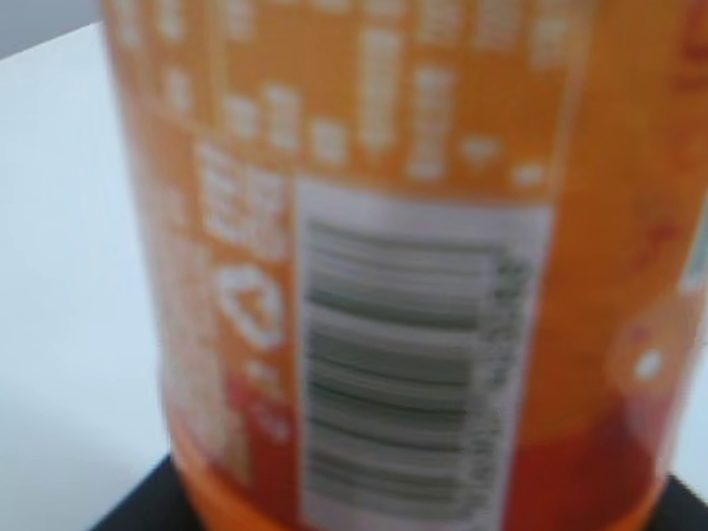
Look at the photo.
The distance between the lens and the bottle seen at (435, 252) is 2.0 inches.
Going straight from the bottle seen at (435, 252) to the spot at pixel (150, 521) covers 2.2 inches.
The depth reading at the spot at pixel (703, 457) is 8.9 inches.
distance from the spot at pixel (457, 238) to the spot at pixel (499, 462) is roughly 0.8 inches
